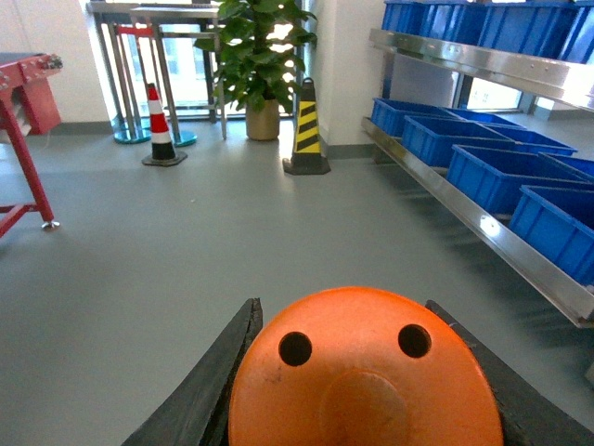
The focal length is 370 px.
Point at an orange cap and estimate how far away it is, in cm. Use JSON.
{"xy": [355, 366], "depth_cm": 6.4}
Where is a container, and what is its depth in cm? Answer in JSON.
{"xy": [553, 218], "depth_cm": 117.5}
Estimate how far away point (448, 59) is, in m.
1.584
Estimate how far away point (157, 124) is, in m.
2.679
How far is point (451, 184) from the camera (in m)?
1.642
